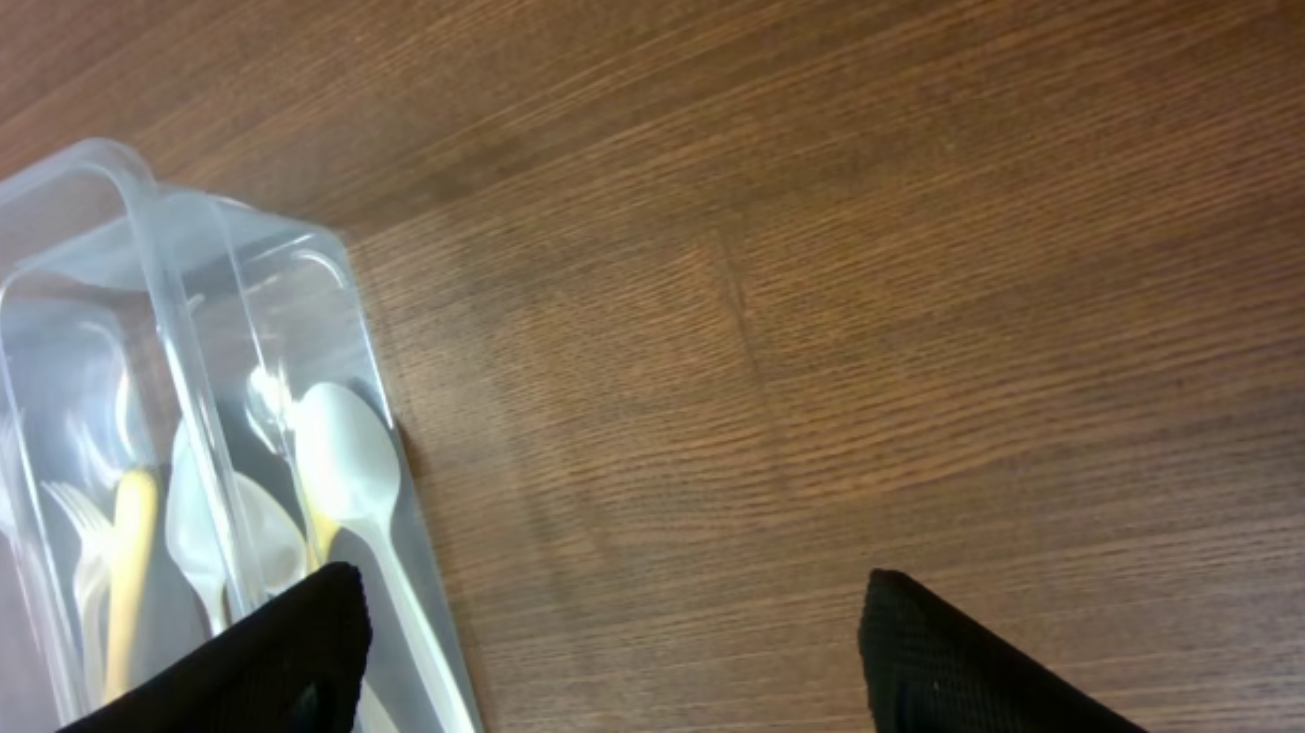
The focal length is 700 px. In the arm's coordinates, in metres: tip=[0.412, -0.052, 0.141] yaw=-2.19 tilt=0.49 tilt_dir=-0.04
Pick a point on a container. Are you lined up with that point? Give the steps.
Container: at (131, 307)
Spot straight below the gripper: (739, 436)
Gap right in the picture ≈ -0.282 m
Gap up in the picture ≈ 0.046 m
Picture right, in the arm's axes = (cos(yaw), sin(yaw)) = (cos(-2.19), sin(-2.19)) = (-0.580, -0.814)
Picture up, in the arm's axes = (-sin(yaw), cos(yaw)) = (0.814, -0.580)
Move = gap right × picture right + gap up × picture up = -0.282 × (-0.580, -0.814) + 0.046 × (0.814, -0.580) = (0.201, 0.203) m
Target = tip + move = (0.412, -0.052) + (0.201, 0.203) = (0.613, 0.151) m
Length of the move = √(0.201² + 0.203²) = 0.286 m
Lined up (within 0.02 m)? 0.286 ≥ 0.02, so no
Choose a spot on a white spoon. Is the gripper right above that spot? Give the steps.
White spoon: at (346, 446)
Spot straight below the gripper: (739, 436)
Gap right in the picture ≈ -0.157 m
Gap up in the picture ≈ -0.011 m
Picture right, in the arm's axes = (cos(yaw), sin(yaw)) = (cos(-2.19), sin(-2.19)) = (-0.580, -0.814)
Picture up, in the arm's axes = (-sin(yaw), cos(yaw)) = (0.814, -0.580)
Move = gap right × picture right + gap up × picture up = -0.157 × (-0.580, -0.814) + (-0.011) × (0.814, -0.580) = (0.082, 0.134) m
Target = tip + move = (0.412, -0.052) + (0.082, 0.134) = (0.494, 0.082) m
Length of the move = √(0.082² + 0.134²) = 0.157 m
Lined up (within 0.02 m)? 0.157 ≥ 0.02, so no
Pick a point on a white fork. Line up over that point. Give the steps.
White fork: at (88, 519)
Spot straight below the gripper: (739, 436)
Gap right in the picture ≈ -0.317 m
Gap up in the picture ≈ -0.058 m
Picture right, in the arm's axes = (cos(yaw), sin(yaw)) = (cos(-2.19), sin(-2.19)) = (-0.580, -0.814)
Picture up, in the arm's axes = (-sin(yaw), cos(yaw)) = (0.814, -0.580)
Move = gap right × picture right + gap up × picture up = -0.317 × (-0.580, -0.814) + (-0.058) × (0.814, -0.580) = (0.137, 0.292) m
Target = tip + move = (0.412, -0.052) + (0.137, 0.292) = (0.549, 0.240) m
Length of the move = √(0.137² + 0.292²) = 0.323 m
Lined up before the move (within 0.02 m)? 0.323 ≥ 0.02, so no
